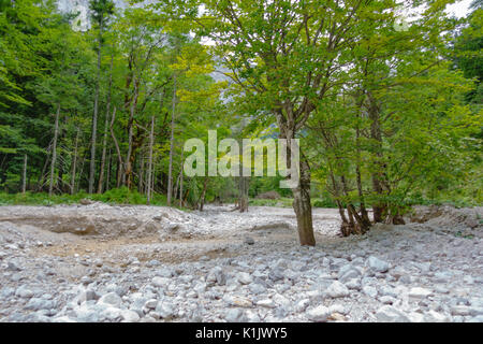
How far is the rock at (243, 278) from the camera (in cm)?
294.9
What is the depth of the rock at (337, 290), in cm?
234.8
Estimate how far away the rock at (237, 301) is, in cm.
235.2
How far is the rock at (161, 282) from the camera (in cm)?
303.1
